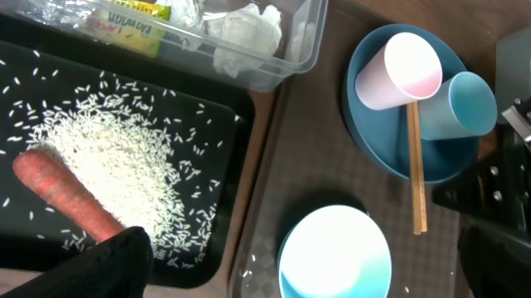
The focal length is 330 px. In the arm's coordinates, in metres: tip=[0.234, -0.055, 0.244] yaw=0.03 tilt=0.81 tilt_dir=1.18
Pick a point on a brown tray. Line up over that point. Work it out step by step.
Brown tray: at (317, 173)
Where the gripper would land: (200, 222)
Error right in the picture ≈ 0.125 m
Error up in the picture ≈ 0.054 m
Picture right, in the arm's axes = (cos(yaw), sin(yaw)) = (cos(0.03), sin(0.03)) = (1.000, 0.030)
Picture up, in the arm's axes = (-sin(yaw), cos(yaw)) = (-0.030, 1.000)
Move = error right * picture right + error up * picture up = 0.125 * (1.000, 0.030) + 0.054 * (-0.030, 1.000) = (0.123, 0.058) m
New position = tip + move = (0.234, -0.055) + (0.123, 0.058) = (0.357, 0.003) m
Length of the move = sqrt(0.123^2 + 0.058^2) = 0.136 m
Already lined up (within 0.02 m)? 0.136 >= 0.02, so no
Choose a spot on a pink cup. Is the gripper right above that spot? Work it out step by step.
Pink cup: at (400, 76)
Where the gripper would land: (200, 222)
Error right in the picture ≈ 0.187 m
Error up in the picture ≈ 0.153 m
Picture right, in the arm's axes = (cos(yaw), sin(yaw)) = (cos(0.03), sin(0.03)) = (1.000, 0.030)
Picture up, in the arm's axes = (-sin(yaw), cos(yaw)) = (-0.030, 1.000)
Move = error right * picture right + error up * picture up = 0.187 * (1.000, 0.030) + 0.153 * (-0.030, 1.000) = (0.182, 0.159) m
New position = tip + move = (0.234, -0.055) + (0.182, 0.159) = (0.416, 0.104) m
Length of the move = sqrt(0.182^2 + 0.159^2) = 0.242 m
Lined up (within 0.02 m)? 0.242 >= 0.02, so no
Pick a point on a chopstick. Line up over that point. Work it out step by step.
Chopstick: at (420, 227)
Where the gripper would land: (200, 222)
Error right in the picture ≈ 0.205 m
Error up in the picture ≈ -0.004 m
Picture right, in the arm's axes = (cos(yaw), sin(yaw)) = (cos(0.03), sin(0.03)) = (1.000, 0.030)
Picture up, in the arm's axes = (-sin(yaw), cos(yaw)) = (-0.030, 1.000)
Move = error right * picture right + error up * picture up = 0.205 * (1.000, 0.030) + (-0.004) * (-0.030, 1.000) = (0.205, 0.002) m
New position = tip + move = (0.234, -0.055) + (0.205, 0.002) = (0.439, -0.053) m
Length of the move = sqrt(0.205^2 + 0.002^2) = 0.205 m
Already lined up (within 0.02 m)? 0.205 >= 0.02, so no
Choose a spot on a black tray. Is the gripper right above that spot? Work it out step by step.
Black tray: at (78, 56)
Where the gripper would land: (200, 222)
Error right in the picture ≈ -0.127 m
Error up in the picture ≈ 0.152 m
Picture right, in the arm's axes = (cos(yaw), sin(yaw)) = (cos(0.03), sin(0.03)) = (1.000, 0.030)
Picture up, in the arm's axes = (-sin(yaw), cos(yaw)) = (-0.030, 1.000)
Move = error right * picture right + error up * picture up = -0.127 * (1.000, 0.030) + 0.152 * (-0.030, 1.000) = (-0.132, 0.148) m
New position = tip + move = (0.234, -0.055) + (-0.132, 0.148) = (0.102, 0.093) m
Length of the move = sqrt((-0.132)^2 + 0.148^2) = 0.198 m
Lined up (within 0.02 m)? 0.198 >= 0.02, so no
